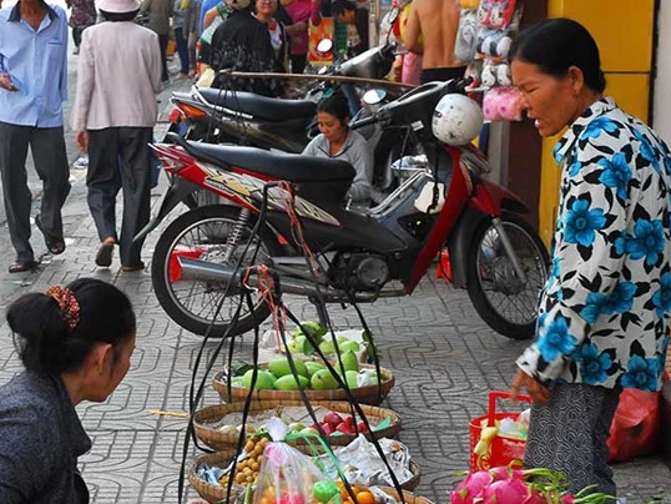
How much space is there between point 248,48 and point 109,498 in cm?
661

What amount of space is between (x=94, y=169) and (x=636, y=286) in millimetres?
6036

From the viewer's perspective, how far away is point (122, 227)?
9.20 metres

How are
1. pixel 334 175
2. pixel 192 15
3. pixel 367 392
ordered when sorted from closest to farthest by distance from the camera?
pixel 367 392
pixel 334 175
pixel 192 15

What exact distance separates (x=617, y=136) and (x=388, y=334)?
4.21 metres

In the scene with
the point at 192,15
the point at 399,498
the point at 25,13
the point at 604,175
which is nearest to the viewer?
the point at 604,175

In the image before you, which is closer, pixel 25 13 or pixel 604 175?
pixel 604 175

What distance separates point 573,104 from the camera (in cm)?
370

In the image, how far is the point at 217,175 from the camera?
7.24m

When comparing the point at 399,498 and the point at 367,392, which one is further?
the point at 367,392

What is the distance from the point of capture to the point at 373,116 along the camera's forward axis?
305 inches

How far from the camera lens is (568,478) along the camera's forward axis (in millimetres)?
3863

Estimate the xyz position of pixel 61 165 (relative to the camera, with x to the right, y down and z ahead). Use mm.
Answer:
(-1844, -584, 9296)

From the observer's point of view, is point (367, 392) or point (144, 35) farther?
point (144, 35)

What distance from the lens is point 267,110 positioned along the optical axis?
9284 mm

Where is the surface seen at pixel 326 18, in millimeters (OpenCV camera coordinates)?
(-123, -3063, 18059)

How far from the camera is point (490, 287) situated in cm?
757

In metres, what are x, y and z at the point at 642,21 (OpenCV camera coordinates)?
(1.85, -1.38, 8.29)

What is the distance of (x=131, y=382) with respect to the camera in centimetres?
679

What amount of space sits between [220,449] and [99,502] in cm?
50

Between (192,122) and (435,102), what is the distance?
94.9 inches

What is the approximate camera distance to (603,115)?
368 centimetres

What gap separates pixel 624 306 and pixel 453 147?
3.81 meters
